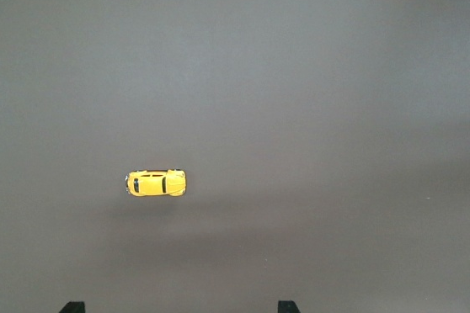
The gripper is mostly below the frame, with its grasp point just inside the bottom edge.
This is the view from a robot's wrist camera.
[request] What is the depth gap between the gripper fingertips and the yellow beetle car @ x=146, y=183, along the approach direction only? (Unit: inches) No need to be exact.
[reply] approx. 17 inches
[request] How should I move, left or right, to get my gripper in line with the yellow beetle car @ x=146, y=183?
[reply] left
